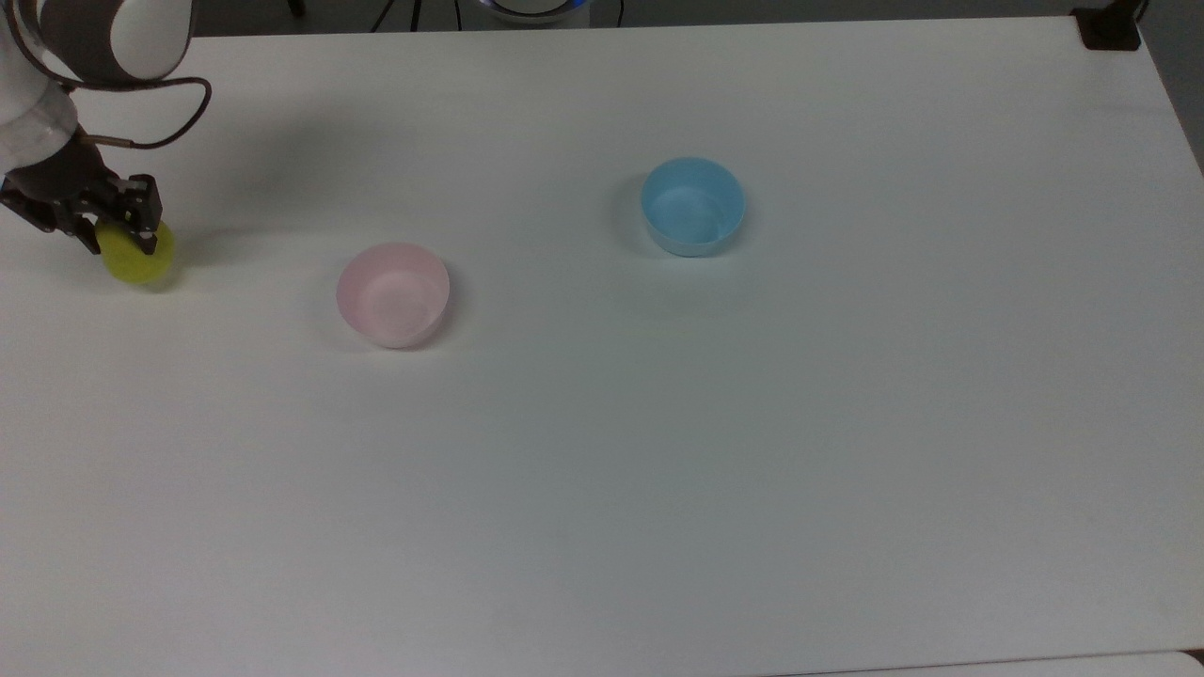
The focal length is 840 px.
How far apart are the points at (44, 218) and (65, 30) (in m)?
0.29
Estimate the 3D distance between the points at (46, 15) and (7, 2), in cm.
4.7
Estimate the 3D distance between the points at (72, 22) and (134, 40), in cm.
3.8
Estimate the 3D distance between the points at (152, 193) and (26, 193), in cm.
10.0
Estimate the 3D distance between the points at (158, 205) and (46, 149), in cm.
13.8
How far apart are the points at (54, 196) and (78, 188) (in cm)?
2.1
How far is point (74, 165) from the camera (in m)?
0.73
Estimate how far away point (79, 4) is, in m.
0.58
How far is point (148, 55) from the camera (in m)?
0.62
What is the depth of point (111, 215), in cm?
79.8
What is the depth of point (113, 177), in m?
0.78
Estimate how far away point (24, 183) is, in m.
0.72
